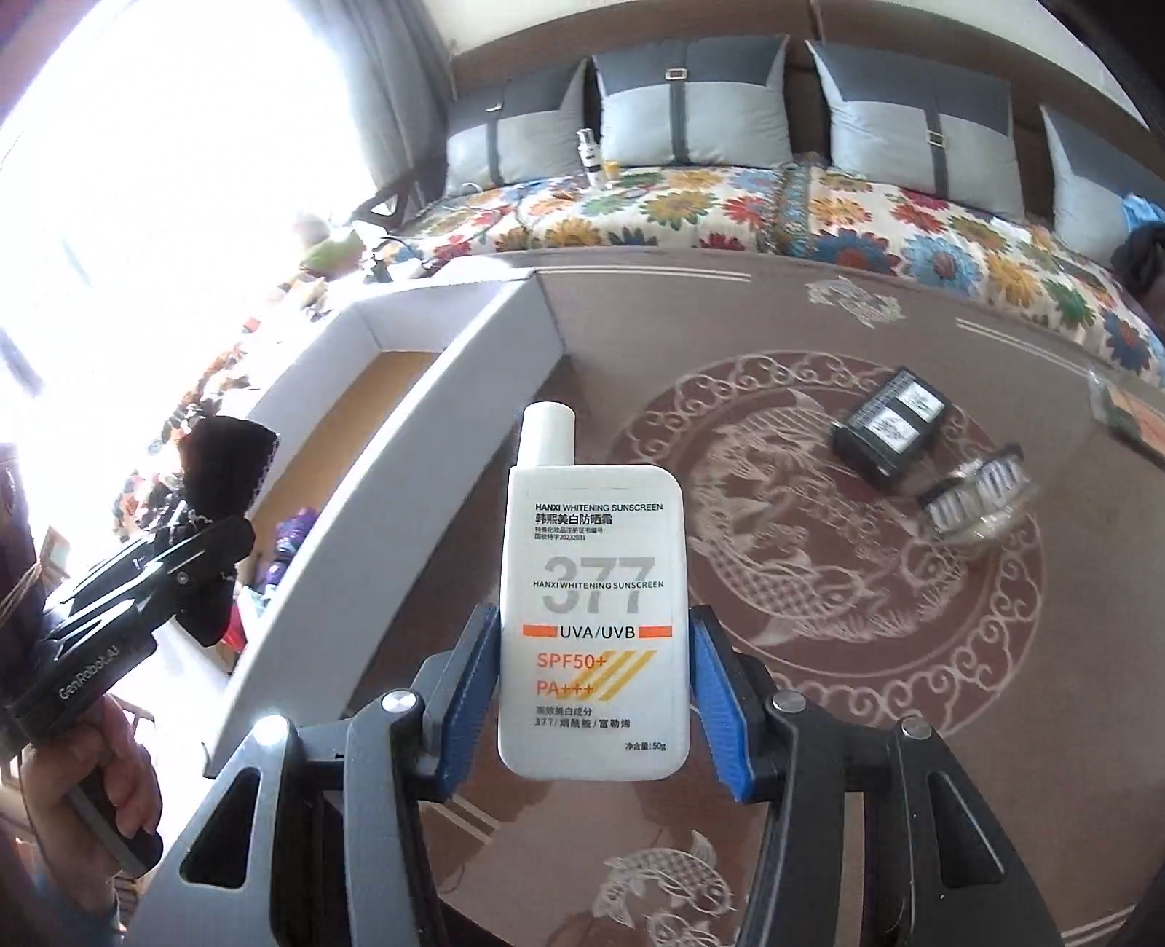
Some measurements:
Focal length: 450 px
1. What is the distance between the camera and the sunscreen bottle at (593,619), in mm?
The camera is 112 millimetres from the sunscreen bottle at (593,619).
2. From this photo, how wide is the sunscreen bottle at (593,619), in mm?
Maybe 49 millimetres.
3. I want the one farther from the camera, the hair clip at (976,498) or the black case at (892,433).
The black case is further away.
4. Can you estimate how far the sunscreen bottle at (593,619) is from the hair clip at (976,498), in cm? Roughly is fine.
Straight line: 27 centimetres.
